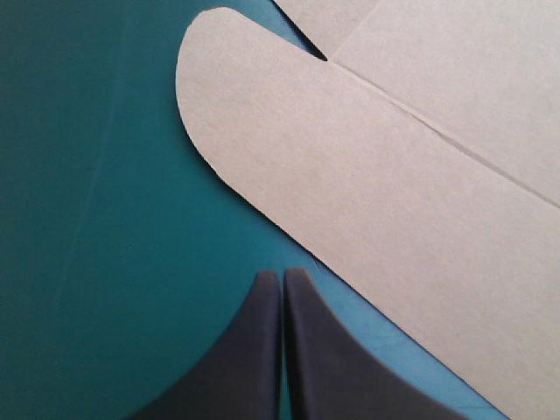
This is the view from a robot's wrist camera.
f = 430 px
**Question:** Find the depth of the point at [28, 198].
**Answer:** 262 mm

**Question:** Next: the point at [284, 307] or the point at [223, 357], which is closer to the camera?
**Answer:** the point at [223, 357]

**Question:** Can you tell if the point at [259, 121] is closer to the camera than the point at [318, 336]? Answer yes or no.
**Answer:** no

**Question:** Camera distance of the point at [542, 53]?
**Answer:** 247 mm

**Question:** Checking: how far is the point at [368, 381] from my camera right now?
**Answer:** 67 mm

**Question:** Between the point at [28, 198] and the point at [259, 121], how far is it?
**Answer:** 146 mm

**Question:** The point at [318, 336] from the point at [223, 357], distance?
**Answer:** 18 mm

